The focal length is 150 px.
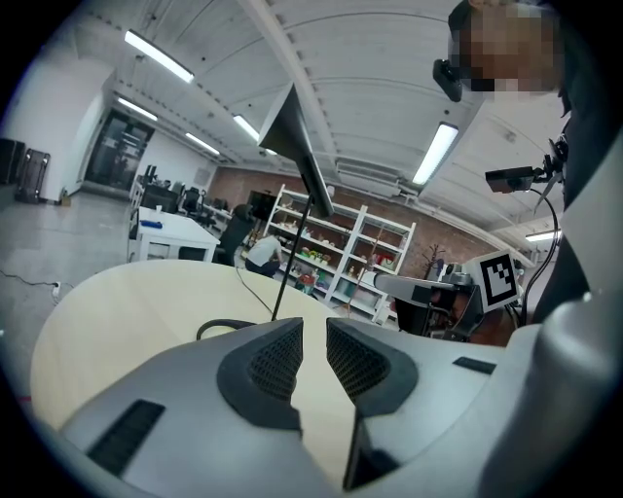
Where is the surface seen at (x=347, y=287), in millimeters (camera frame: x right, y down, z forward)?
(715, 819, 2958)

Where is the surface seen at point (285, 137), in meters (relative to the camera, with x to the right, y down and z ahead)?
(-0.049, -0.202, 0.228)

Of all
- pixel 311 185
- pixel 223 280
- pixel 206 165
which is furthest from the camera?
pixel 206 165

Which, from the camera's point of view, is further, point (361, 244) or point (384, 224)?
point (361, 244)

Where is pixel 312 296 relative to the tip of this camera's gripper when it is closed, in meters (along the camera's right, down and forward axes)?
(-0.003, 0.803, 2.429)

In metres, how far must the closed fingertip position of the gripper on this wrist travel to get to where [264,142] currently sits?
0.29

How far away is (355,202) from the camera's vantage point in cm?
338.3

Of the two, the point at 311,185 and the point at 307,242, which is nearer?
the point at 311,185

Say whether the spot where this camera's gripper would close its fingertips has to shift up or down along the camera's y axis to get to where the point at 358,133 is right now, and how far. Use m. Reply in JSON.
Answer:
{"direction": "up", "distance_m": 1.896}

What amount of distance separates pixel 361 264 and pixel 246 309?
106.94 inches

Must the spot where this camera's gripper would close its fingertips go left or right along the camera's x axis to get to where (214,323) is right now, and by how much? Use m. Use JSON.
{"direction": "left", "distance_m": 0.279}

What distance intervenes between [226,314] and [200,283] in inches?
8.00

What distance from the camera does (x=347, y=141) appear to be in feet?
7.40

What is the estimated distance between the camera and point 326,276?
3.15 meters

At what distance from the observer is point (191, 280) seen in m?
0.47

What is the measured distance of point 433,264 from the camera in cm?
201.1

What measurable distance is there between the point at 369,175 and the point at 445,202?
72.25 inches

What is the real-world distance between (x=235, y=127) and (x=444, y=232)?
5.41 metres

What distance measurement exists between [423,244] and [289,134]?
360.6cm

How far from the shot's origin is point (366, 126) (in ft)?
5.69

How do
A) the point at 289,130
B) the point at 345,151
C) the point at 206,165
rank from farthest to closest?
the point at 206,165 → the point at 345,151 → the point at 289,130

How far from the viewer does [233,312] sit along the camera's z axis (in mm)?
428

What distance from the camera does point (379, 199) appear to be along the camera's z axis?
3189 mm

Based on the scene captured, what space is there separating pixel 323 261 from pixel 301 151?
9.727ft

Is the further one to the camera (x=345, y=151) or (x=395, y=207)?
(x=395, y=207)

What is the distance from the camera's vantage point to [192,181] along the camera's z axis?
4157 mm

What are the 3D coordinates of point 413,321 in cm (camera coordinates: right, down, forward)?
(14.5, 10.6, 17.5)
